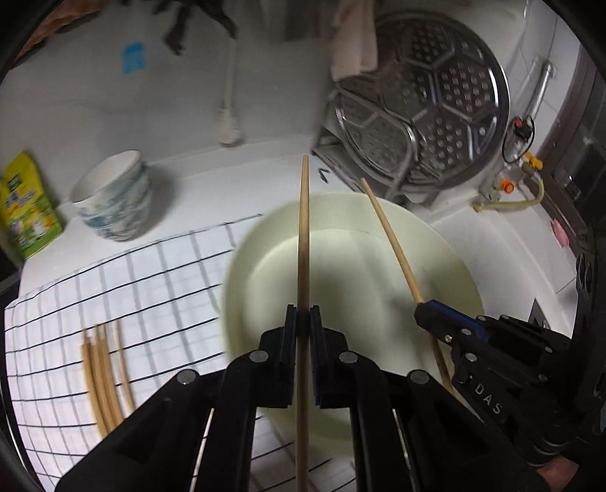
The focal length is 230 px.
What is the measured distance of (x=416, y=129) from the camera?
0.906 ft

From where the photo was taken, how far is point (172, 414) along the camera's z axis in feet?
0.16

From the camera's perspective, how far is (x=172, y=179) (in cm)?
35.7

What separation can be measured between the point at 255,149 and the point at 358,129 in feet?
0.65

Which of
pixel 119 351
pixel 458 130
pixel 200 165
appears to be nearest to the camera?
pixel 119 351

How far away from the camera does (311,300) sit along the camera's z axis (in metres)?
0.25

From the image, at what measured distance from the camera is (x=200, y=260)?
273 mm

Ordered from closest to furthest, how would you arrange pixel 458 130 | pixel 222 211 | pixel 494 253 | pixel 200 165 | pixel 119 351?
pixel 119 351, pixel 458 130, pixel 222 211, pixel 200 165, pixel 494 253

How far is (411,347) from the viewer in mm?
232

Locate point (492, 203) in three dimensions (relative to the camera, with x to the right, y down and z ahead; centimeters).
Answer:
(50.4, -13.5, 45.3)

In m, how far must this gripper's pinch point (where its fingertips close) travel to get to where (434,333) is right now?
0.09

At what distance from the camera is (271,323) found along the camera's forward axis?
22.6cm

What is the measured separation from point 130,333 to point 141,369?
0.04m

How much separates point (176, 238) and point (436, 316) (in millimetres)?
290

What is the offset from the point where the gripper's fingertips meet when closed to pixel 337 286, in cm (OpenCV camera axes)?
(4.0, 0.3, 13.4)

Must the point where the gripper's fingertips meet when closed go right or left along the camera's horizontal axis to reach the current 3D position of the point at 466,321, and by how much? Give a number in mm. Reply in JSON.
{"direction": "right", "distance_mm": 109}

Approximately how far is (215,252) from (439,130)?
346 millimetres

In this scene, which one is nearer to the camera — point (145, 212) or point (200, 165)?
point (145, 212)

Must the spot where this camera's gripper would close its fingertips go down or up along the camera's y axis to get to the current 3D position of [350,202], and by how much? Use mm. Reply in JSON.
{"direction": "up", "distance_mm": 101}

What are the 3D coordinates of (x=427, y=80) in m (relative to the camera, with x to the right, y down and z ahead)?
(0.178, -0.247, 0.224)

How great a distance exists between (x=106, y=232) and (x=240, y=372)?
287 millimetres

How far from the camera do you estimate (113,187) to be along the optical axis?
19.1cm

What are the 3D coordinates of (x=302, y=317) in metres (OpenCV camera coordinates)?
(0.000, 0.033, 0.119)

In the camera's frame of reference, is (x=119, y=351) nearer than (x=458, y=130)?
Yes

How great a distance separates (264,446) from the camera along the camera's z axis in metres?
0.17

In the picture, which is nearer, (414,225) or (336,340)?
(336,340)

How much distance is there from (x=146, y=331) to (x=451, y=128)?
0.46 m
